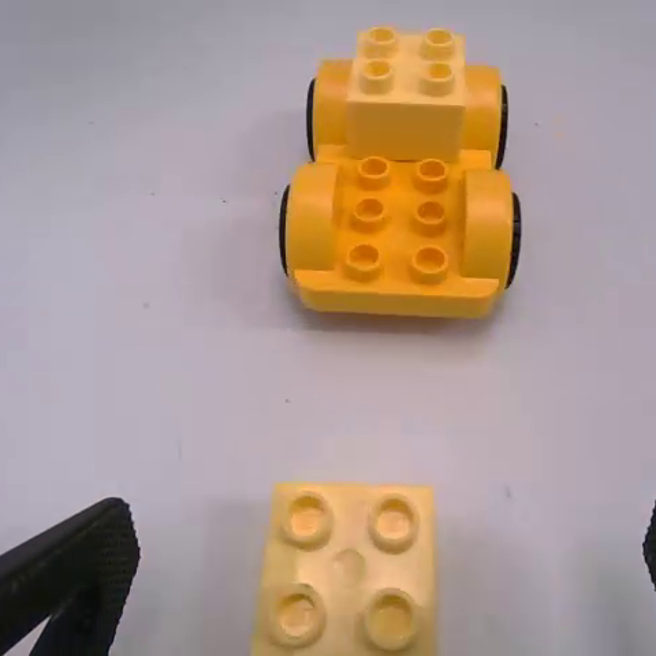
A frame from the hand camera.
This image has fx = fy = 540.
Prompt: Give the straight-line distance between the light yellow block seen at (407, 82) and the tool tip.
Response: 4.5 in

